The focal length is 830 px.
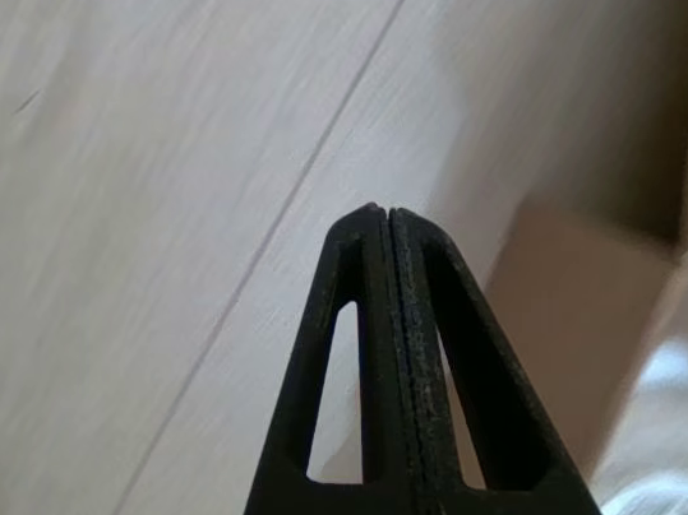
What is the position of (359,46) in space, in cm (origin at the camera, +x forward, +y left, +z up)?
(36.1, -0.6, 9.2)

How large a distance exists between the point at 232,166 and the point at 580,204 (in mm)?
170

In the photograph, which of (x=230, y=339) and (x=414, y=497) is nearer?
(x=414, y=497)

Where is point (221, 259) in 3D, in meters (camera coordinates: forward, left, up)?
(0.369, 0.056, -0.001)

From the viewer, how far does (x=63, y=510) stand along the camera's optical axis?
1.246 ft

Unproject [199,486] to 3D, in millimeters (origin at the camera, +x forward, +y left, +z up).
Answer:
(394, 71, -110)

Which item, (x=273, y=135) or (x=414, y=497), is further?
(x=273, y=135)

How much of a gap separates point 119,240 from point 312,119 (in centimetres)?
9.9

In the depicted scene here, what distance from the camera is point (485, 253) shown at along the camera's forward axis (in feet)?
1.310

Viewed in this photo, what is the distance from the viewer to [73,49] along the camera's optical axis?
33.2 centimetres

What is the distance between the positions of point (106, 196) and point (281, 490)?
0.942 feet

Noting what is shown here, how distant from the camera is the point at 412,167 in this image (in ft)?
1.249

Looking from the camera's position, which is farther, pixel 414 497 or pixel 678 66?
pixel 678 66

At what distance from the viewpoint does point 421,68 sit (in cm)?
37.0

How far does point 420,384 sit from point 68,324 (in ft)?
0.965

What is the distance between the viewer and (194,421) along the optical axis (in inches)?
15.16

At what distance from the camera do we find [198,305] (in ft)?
1.218

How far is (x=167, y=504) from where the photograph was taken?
1.287 ft

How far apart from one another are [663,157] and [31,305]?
0.305 m

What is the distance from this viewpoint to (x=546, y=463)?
90 mm

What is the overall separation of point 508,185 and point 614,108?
63mm
